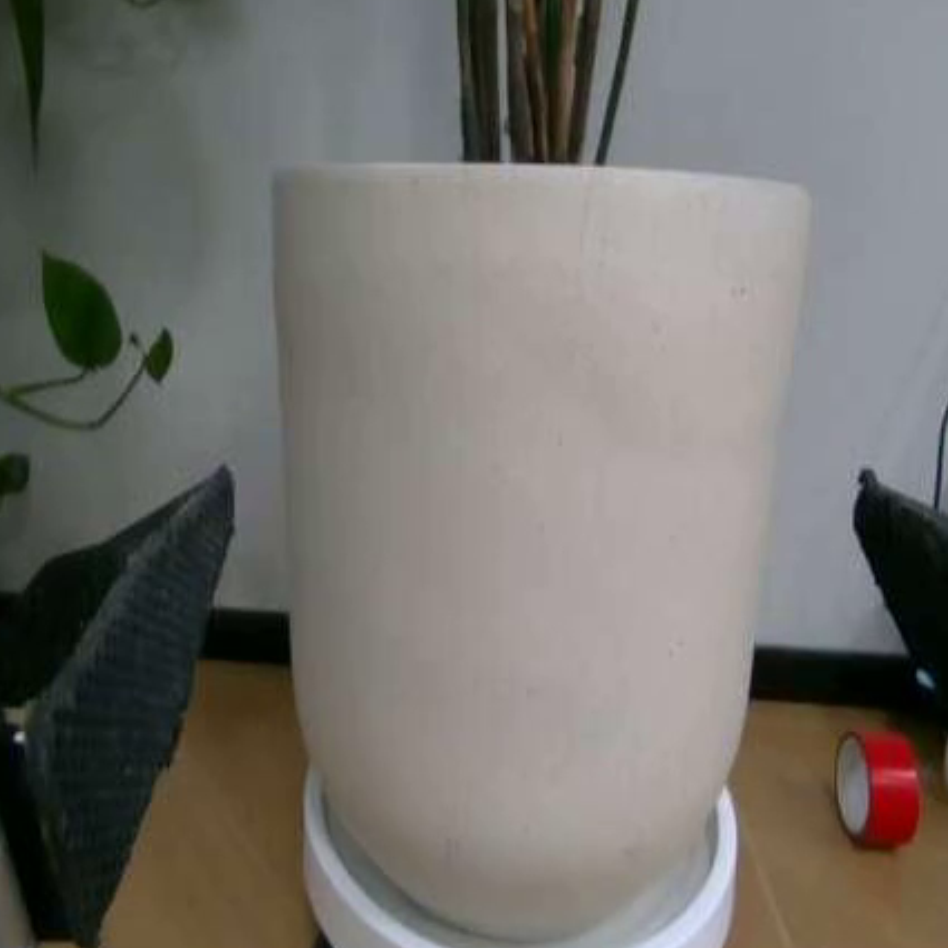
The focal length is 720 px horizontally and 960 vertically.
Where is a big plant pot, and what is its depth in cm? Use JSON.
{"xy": [534, 358], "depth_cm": 41.3}
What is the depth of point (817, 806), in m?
0.829
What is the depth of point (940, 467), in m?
0.942
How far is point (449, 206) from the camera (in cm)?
40.8
